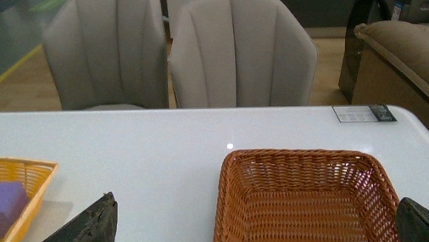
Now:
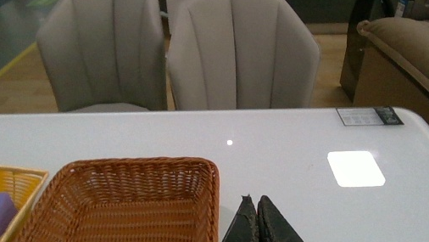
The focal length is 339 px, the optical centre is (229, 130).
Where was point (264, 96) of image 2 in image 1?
[263, 96]
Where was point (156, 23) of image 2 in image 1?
[158, 26]
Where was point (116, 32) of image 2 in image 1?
[119, 35]
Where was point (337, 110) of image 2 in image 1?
[333, 108]
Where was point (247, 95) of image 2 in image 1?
[246, 96]
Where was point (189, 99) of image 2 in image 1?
[191, 100]
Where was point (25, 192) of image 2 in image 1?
[35, 182]
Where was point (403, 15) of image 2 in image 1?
[399, 19]
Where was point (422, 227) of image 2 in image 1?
hidden
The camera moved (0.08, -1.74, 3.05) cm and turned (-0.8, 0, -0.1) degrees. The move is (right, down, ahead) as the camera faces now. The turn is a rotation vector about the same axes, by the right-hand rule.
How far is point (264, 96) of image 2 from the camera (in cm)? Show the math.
Match in image 1: (263, 96)
Lens distortion: small
With the camera's turn undone = (263, 96) rotated by (0.8, 0, 0.1) degrees = (263, 91)
Disparity in y = 91 − 96 = -5 px, too small to triangulate
Depth by eye ≈ 112.0 cm
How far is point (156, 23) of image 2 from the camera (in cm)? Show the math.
Match in image 1: (158, 26)
Lens distortion: small
With the camera's turn undone = (158, 26) rotated by (0.8, 0, 0.1) degrees = (158, 21)
Disparity in x = 158 − 156 = 2 px, too small to triangulate
Depth by eye ≈ 112.1 cm
